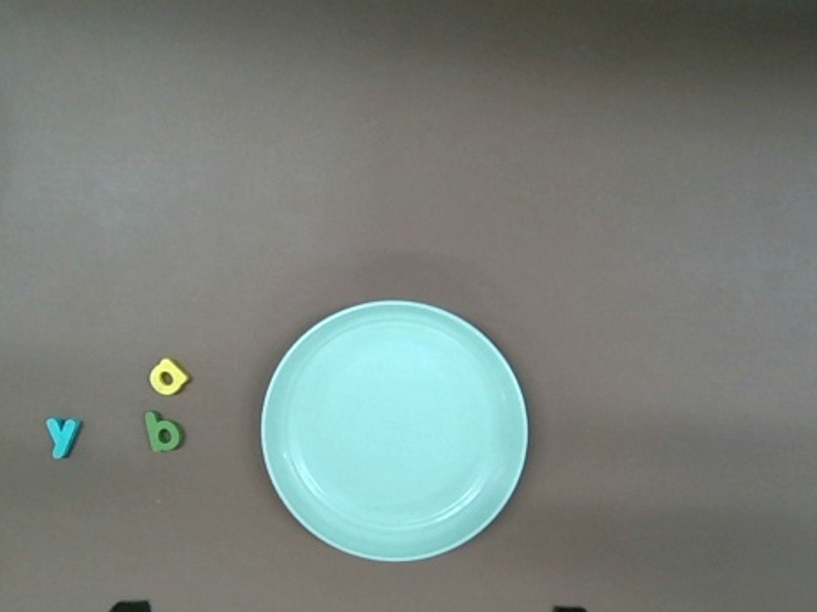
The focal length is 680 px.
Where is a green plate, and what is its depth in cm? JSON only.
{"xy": [397, 432], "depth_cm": 52.7}
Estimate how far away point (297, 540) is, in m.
0.548
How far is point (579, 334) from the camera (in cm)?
51.8
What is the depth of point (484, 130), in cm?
50.1
